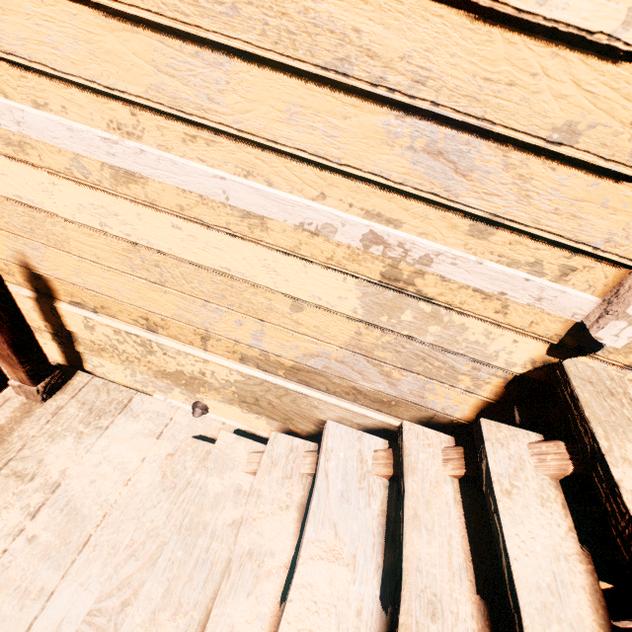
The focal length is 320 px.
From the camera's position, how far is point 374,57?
81 centimetres

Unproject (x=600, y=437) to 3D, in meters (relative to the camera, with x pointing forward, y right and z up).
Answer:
(0.92, 0.83, -0.36)

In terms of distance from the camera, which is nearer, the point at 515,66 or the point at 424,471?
the point at 515,66

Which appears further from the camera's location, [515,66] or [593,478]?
[593,478]

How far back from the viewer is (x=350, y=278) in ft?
4.18

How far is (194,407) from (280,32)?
81.9 inches

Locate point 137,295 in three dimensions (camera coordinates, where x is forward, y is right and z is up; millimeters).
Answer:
(1640, -925, 105)

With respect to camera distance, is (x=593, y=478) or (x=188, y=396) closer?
(x=593, y=478)

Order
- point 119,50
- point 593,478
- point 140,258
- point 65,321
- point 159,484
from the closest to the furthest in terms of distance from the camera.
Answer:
point 593,478
point 119,50
point 140,258
point 159,484
point 65,321

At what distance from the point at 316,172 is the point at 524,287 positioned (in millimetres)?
819

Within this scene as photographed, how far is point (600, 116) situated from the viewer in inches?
30.8

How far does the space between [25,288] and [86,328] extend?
39 cm

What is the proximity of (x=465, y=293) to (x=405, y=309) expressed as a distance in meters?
0.23

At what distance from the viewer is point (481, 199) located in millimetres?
962

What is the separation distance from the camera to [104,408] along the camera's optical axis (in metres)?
2.09

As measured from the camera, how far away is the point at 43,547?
155 cm

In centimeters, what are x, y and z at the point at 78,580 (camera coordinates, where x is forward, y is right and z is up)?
(150, -113, -126)

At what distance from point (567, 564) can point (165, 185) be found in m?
1.72

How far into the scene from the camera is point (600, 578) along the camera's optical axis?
2047 mm

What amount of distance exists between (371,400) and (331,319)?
0.60 meters

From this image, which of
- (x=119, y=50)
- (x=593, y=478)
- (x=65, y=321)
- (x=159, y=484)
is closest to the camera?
(x=593, y=478)

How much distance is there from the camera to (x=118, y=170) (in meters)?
1.20

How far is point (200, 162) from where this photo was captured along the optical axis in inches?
43.4
